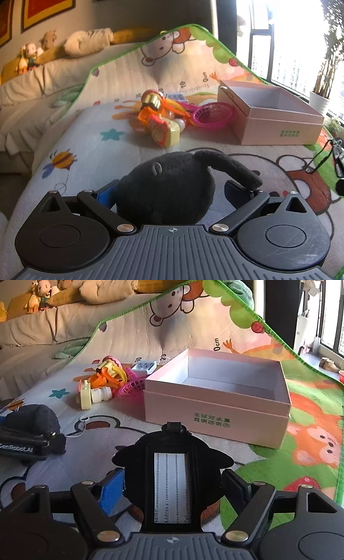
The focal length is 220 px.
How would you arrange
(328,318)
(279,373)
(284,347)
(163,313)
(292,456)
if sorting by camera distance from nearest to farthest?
(292,456) < (279,373) < (284,347) < (163,313) < (328,318)

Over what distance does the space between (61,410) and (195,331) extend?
1.731 feet

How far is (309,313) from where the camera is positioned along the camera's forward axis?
2733 mm

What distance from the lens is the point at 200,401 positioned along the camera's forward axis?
0.905 feet

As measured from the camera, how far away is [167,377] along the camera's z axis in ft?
1.192

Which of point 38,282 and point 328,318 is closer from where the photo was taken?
point 38,282

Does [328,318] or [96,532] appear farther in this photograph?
[328,318]

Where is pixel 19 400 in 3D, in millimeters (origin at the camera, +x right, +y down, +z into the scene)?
(-338, -44, 393)

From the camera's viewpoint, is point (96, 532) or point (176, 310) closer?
point (96, 532)

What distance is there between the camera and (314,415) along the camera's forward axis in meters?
0.342

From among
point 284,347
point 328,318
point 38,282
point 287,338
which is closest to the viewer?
point 284,347

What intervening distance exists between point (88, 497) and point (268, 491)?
74mm

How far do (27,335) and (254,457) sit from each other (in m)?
1.942

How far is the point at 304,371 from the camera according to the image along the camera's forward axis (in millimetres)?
545

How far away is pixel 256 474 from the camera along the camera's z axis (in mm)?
235

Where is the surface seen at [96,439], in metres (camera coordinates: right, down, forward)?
(-0.107, 0.028, 0.295)

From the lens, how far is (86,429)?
0.317 m

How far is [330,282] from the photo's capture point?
7.185 feet

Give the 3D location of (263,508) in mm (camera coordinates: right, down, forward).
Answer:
(33, 32, 69)

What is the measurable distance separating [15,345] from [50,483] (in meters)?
1.952

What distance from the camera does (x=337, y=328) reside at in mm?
2326

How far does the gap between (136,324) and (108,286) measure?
590 mm

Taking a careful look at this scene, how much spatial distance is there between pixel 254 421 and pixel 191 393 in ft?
0.287
